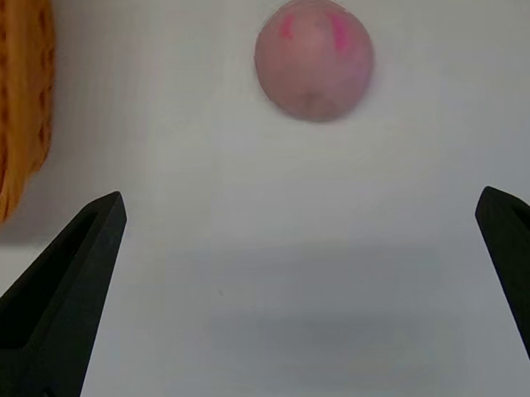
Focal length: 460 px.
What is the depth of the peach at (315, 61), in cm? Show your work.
Physical span ≈ 7.1 cm
Opposite edges: (267, 20), (361, 100)
Span in the image = √((361 − 267)² + (100 − 20)²) = 123 px
Depth = focal length × physical span ÷ span in the image = 460 × 7.1 ÷ 123 = 26.6 cm
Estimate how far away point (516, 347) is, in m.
0.286
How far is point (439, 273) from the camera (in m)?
0.287
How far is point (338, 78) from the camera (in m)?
0.252
